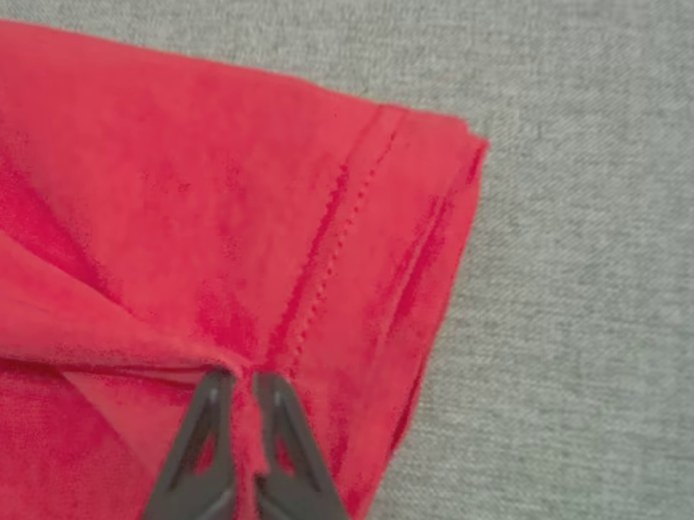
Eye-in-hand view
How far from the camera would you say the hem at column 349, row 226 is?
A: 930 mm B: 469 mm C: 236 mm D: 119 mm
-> D: 119 mm
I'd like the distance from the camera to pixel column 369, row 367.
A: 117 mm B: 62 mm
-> A: 117 mm
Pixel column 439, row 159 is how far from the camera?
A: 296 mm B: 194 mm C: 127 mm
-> C: 127 mm
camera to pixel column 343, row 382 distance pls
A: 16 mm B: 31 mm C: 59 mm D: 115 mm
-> D: 115 mm
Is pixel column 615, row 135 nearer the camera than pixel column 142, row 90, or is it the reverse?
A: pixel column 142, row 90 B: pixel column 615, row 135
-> A: pixel column 142, row 90
